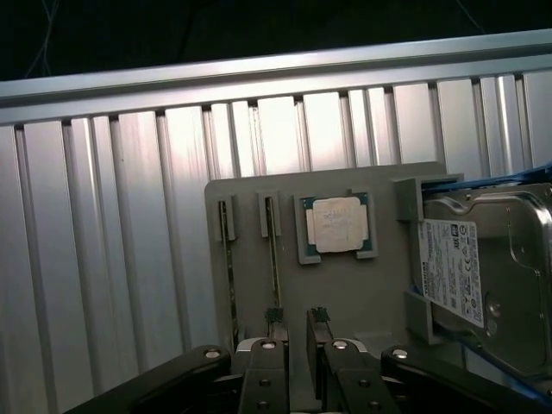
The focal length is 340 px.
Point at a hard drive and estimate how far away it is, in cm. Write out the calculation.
Position in the image: (486, 241)
Endpoints: (483, 188), (483, 354)
Apparent size = 354 − 188 = 166 px
True size ≈ 9.7 cm
Distance from the camera = focal length × true size ÷ apparent size = 340 × 9.7 ÷ 166 = 19.9 cm
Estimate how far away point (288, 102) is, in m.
0.294
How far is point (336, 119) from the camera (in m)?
0.295
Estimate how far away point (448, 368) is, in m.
0.091
